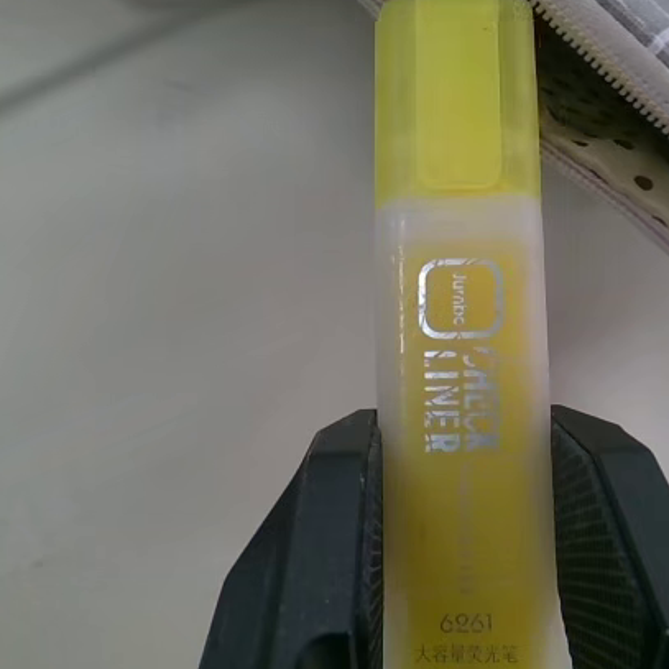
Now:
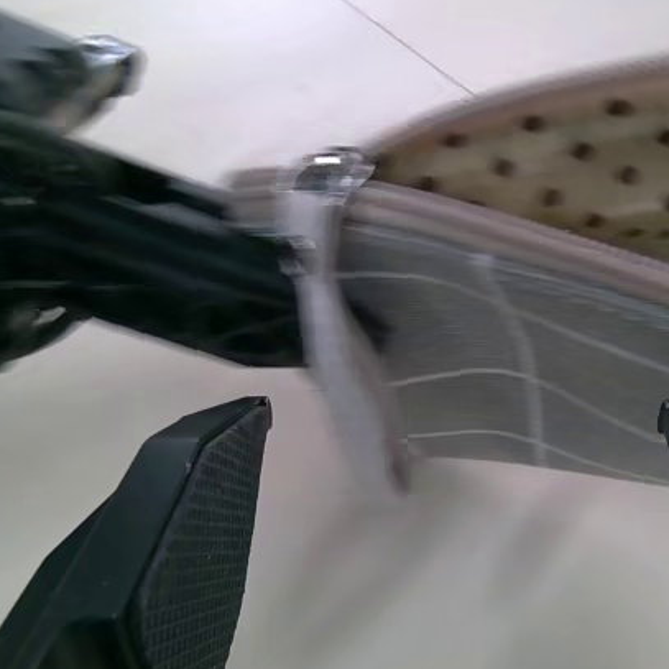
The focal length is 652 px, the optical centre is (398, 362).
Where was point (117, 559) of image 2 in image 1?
on the gripper
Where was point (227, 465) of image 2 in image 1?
on the gripper
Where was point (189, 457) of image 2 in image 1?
on the gripper
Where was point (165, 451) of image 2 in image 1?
on the gripper
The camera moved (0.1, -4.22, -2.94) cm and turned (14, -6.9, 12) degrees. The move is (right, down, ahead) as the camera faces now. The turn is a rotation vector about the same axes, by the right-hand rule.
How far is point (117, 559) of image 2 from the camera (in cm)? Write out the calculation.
In image 1: it moves with the camera, so can't triangulate
Estimated depth ≈ 6.1 cm
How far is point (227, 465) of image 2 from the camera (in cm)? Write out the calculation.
In image 1: it moves with the camera, so can't triangulate
Estimated depth ≈ 8.2 cm
